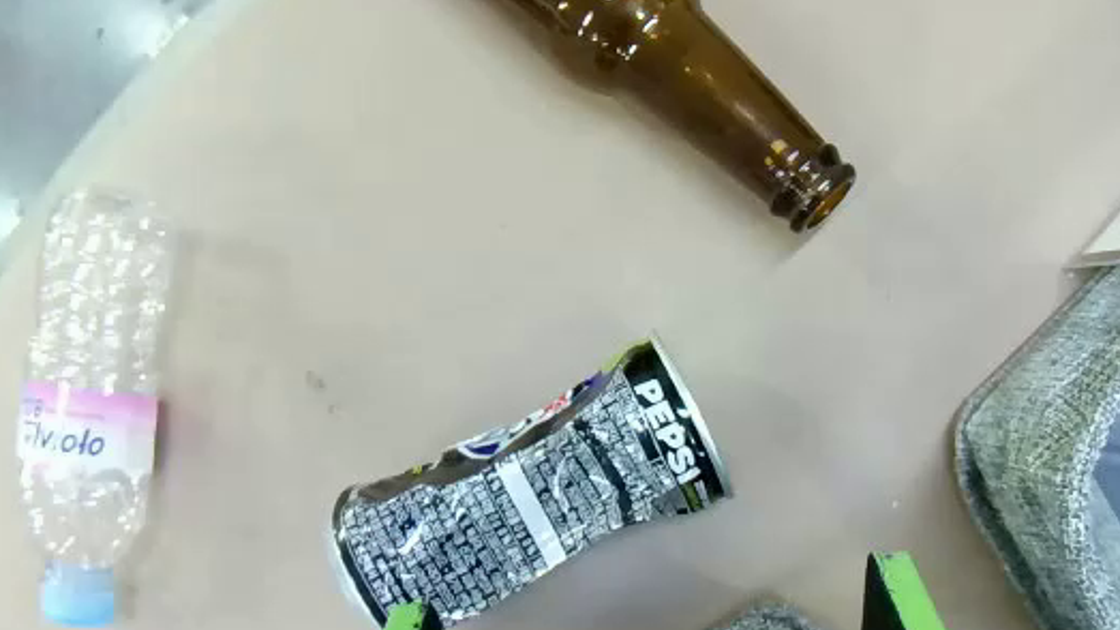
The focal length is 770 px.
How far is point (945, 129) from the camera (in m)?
0.23
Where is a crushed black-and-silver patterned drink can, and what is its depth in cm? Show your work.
Position in the image: (455, 534)
Edges: (355, 584), (699, 412)
Apparent span = √((699 − 355)² + (584 − 412)²) = 385 px
Real span ≈ 10.3 cm
Distance from the camera = focal length × real span ÷ apparent span = 770 × 10.3 ÷ 385 = 20.6 cm
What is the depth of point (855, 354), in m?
0.23
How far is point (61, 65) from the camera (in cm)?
148.3
